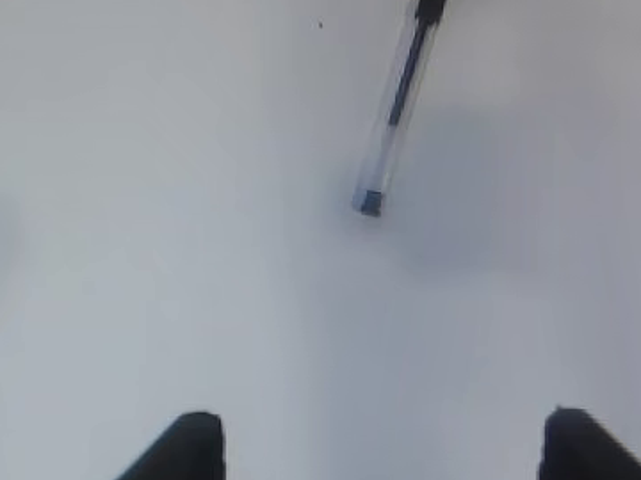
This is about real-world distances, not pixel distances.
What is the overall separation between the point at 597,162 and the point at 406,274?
0.307 ft

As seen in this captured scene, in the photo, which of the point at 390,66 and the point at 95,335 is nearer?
the point at 95,335

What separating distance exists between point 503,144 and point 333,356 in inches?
4.32

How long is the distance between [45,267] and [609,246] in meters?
0.219

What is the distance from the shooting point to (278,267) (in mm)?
334

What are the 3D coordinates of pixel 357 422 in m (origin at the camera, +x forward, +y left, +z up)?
(0.330, -0.014, -0.069)

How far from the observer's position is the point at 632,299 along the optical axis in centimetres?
35.0

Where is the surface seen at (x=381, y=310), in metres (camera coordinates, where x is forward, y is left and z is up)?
(0.337, -0.024, -0.027)

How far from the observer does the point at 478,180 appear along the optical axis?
13.71 inches

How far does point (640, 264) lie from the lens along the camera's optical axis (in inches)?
13.86

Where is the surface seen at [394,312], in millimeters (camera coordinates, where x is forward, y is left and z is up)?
(337, -29, -28)

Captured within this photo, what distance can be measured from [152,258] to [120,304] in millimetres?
20

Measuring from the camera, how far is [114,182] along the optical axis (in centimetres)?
33.1

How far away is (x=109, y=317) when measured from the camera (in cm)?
32.4

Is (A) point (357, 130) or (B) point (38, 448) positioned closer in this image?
(B) point (38, 448)

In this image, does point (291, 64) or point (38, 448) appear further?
point (291, 64)

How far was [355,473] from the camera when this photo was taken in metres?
0.327

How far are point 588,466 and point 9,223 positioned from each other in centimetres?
27.0

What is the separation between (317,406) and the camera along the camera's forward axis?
1.080 feet

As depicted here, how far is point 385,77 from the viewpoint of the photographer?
34.9cm

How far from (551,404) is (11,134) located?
9.00 inches
